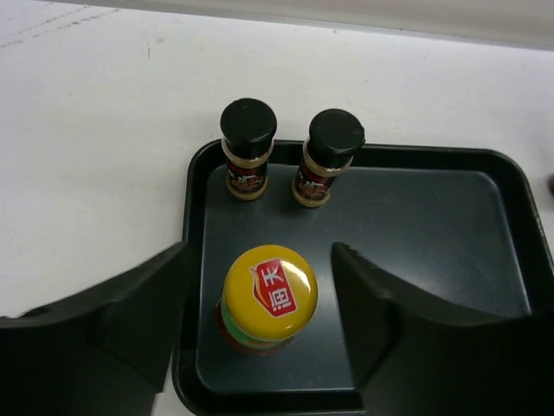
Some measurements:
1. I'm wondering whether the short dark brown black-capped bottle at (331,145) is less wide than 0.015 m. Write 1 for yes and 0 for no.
0
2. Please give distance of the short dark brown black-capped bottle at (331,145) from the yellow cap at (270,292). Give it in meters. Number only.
0.127
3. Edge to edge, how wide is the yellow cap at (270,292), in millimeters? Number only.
44
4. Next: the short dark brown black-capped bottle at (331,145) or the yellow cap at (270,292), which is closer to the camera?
yellow cap
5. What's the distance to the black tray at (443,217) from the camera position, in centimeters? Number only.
34.5
